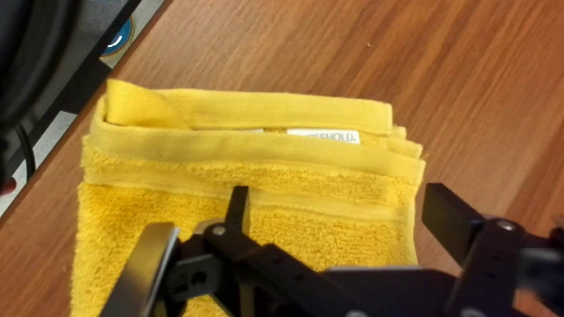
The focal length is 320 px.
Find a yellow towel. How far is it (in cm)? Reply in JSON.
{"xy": [167, 156], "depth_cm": 15.8}
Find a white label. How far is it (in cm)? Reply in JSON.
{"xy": [345, 135], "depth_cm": 17.3}
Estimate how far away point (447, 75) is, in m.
0.21
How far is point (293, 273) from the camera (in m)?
0.09
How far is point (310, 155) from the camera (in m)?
0.16
